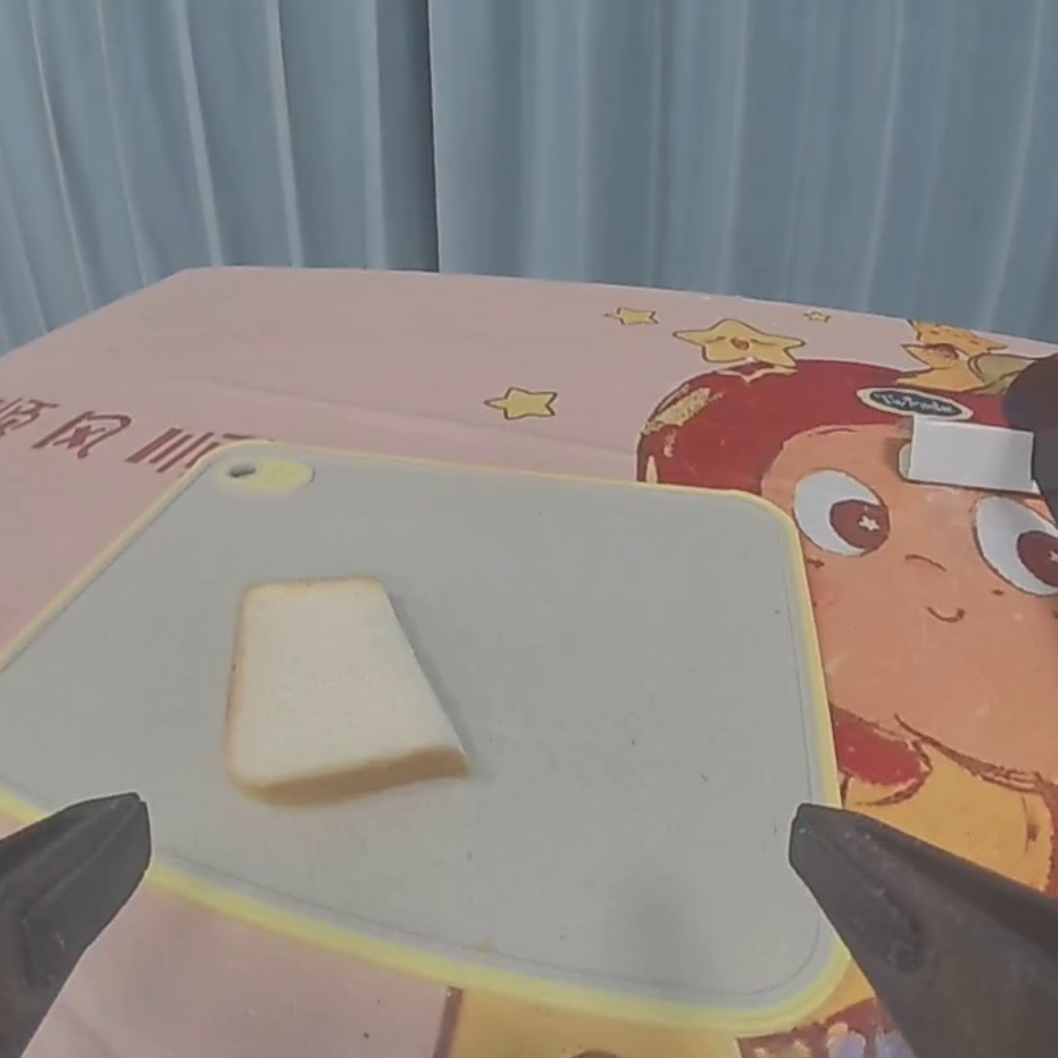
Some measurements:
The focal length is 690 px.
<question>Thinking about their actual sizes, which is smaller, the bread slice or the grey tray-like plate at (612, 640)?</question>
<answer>bread slice</answer>
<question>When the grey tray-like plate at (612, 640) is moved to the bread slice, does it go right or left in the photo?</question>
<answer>left</answer>
